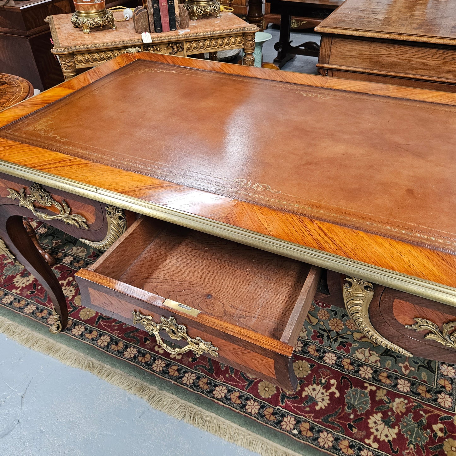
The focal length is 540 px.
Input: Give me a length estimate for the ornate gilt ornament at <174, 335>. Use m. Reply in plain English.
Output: I make the ornate gilt ornament at <174, 335> about 0.19 m.
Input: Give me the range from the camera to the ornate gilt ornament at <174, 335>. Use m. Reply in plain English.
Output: Looks like 1.09 m.
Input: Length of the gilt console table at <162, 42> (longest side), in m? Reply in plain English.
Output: Looks like 0.83 m.
